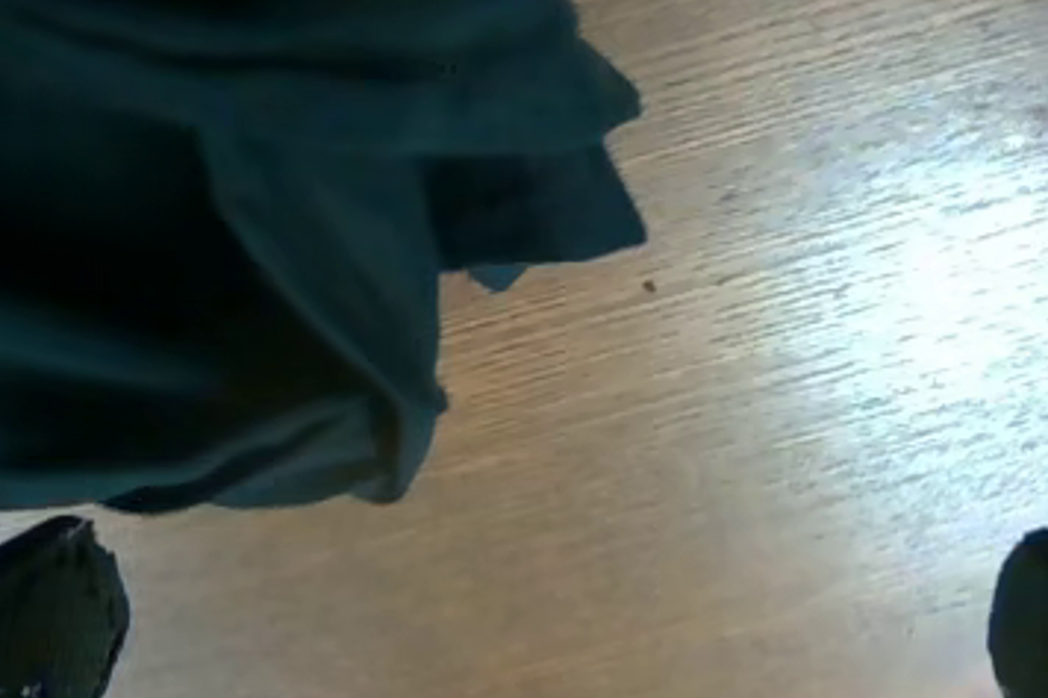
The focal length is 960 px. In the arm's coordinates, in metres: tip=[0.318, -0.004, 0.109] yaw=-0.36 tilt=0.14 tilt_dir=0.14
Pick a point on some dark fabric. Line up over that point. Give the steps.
Dark fabric: at (116, 75)
Going straight down, the gripper lands at: (491, 189)
Offset right in the image ≈ -0.074 m
Offset up in the image ≈ 0.027 m
Image right, in the arm's axes = (cos(yaw), sin(yaw)) = (cos(-0.36), sin(-0.36)) = (0.936, -0.352)
Image up, in the arm's axes = (-sin(yaw), cos(yaw)) = (0.352, 0.936)
Move = offset right × image right + offset up × image up = -0.074 × (0.936, -0.352) + 0.027 × (0.352, 0.936) = (-0.060, 0.051) m
New position = tip + move = (0.318, -0.004) + (-0.060, 0.051) = (0.258, 0.047) m
Length of the move = √((-0.060)² + 0.051²) = 0.079 m
Lined up to begin with (within 0.02 m)? 0.079 ≥ 0.02, so no
